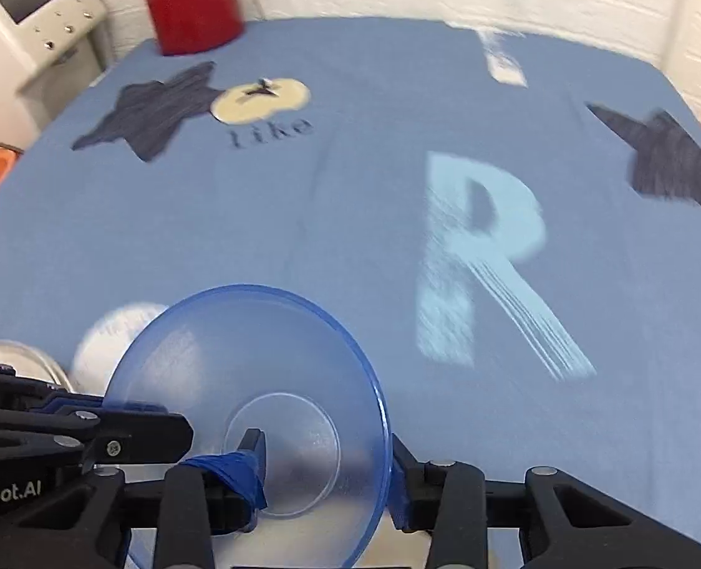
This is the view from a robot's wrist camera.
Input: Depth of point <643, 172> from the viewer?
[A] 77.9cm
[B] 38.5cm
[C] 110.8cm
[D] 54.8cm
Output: [B]
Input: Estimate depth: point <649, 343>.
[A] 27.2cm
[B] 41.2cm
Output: [A]
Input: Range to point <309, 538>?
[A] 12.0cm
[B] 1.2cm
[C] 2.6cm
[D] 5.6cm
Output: [A]
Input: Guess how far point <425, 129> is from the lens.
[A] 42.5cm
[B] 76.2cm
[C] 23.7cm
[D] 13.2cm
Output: [A]
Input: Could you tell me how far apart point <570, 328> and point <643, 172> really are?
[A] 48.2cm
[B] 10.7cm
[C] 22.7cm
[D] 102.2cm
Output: [C]
